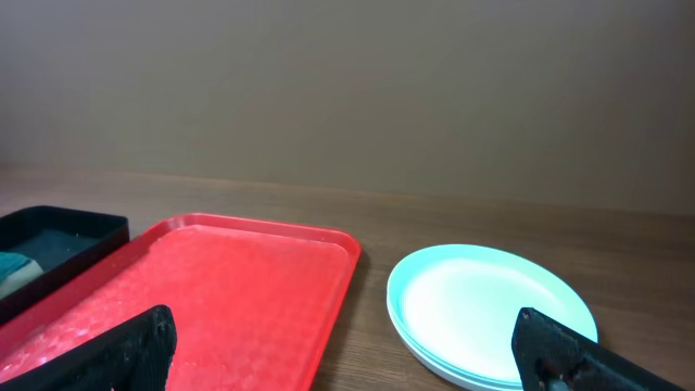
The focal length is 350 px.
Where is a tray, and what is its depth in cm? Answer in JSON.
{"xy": [247, 276], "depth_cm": 40.9}
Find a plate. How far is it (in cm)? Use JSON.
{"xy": [462, 287], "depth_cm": 38.0}
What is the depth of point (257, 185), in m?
0.666
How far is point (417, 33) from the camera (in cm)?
51.2
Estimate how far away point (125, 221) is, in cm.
45.5
